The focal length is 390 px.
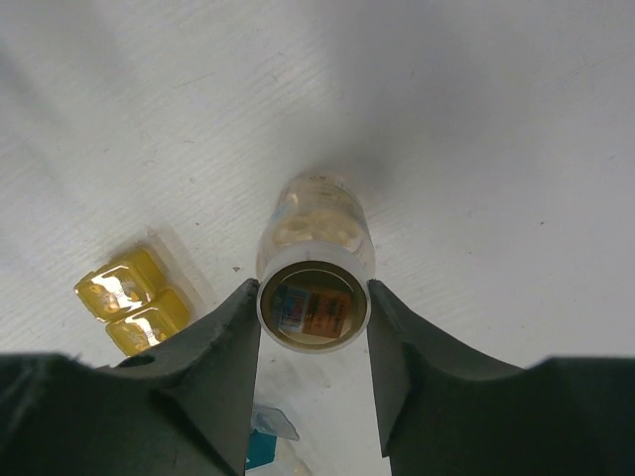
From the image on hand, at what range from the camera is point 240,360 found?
3.99 inches

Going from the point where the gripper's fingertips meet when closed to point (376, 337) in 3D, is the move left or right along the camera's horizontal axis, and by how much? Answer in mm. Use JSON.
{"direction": "right", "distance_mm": 19}

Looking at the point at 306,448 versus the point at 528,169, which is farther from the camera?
the point at 306,448

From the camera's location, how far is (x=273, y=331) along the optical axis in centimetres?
13.5

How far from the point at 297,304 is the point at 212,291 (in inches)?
5.02

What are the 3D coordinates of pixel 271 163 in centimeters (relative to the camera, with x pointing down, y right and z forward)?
(-4.2, -2.6, 21.0)

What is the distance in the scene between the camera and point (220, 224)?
0.226 m

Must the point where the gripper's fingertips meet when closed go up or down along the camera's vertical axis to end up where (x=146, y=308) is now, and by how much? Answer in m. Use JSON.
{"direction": "down", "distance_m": 0.022}

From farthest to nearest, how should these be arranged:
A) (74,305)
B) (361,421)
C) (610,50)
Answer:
(361,421), (74,305), (610,50)

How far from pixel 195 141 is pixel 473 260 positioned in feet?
0.565

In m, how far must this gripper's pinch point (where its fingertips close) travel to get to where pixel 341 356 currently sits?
0.127

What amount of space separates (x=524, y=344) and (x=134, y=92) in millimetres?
277

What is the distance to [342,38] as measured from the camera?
0.185 metres

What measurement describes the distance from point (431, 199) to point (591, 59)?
0.100 metres

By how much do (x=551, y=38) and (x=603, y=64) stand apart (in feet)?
0.098

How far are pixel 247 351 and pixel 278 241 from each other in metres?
0.047

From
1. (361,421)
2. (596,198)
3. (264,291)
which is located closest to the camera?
(264,291)

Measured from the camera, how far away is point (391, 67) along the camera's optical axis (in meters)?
0.189

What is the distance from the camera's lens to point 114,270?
214 mm

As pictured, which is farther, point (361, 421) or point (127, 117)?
point (361, 421)

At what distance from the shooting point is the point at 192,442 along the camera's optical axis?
0.219 feet

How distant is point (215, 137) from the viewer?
0.676 ft

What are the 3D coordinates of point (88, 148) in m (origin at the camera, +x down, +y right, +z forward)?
(-0.051, -0.127, 0.211)

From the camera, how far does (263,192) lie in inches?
8.55

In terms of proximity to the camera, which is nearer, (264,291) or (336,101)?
(264,291)

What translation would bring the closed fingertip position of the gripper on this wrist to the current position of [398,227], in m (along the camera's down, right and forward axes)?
(-0.025, 0.047, 0.073)

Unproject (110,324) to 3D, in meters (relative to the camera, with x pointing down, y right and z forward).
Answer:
(0.050, -0.123, 0.227)
